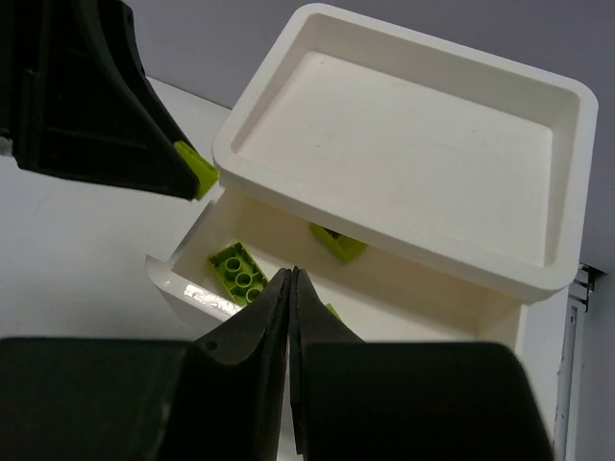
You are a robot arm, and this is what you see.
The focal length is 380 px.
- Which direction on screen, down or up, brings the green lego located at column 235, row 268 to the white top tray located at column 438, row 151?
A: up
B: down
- A
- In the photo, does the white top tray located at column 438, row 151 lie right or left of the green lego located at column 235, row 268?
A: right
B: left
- A
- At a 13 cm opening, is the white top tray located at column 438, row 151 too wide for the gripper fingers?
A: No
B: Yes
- B
